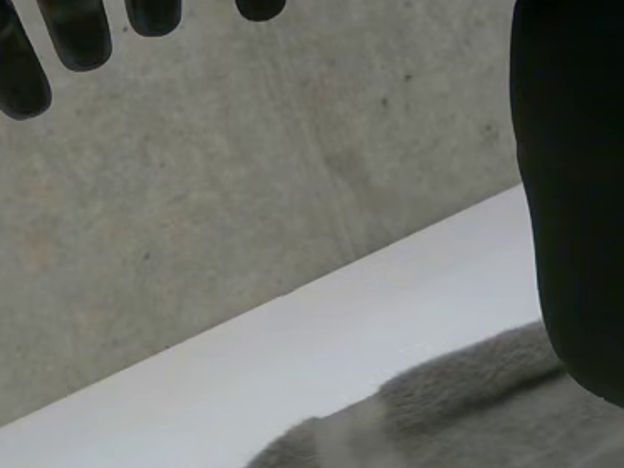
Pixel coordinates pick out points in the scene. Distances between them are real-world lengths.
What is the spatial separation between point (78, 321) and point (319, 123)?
332 mm

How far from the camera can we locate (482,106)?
786 millimetres

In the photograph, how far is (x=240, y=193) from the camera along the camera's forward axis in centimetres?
70.8

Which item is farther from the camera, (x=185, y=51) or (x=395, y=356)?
(x=185, y=51)

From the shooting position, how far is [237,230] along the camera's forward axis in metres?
0.710

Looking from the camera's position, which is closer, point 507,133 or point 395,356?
point 395,356

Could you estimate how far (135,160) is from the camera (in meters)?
0.670

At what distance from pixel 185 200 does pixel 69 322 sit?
0.571 ft

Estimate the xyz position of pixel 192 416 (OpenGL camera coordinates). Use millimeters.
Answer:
(-94, -143, -505)

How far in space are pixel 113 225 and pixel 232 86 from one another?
0.625ft

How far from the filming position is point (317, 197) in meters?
0.734

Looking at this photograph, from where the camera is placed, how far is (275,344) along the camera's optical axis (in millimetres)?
590

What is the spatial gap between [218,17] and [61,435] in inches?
17.15

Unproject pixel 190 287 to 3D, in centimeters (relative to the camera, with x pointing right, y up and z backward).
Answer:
(-13.1, -5.8, -70.0)

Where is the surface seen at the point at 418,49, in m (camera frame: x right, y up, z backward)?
(0.118, 0.206, -0.754)

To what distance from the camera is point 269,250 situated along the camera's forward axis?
2.372 ft

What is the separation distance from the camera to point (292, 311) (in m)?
0.671

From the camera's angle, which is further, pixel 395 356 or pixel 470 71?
pixel 470 71

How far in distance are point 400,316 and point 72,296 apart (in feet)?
1.107

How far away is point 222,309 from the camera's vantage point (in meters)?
0.712

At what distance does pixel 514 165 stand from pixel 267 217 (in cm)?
31.1
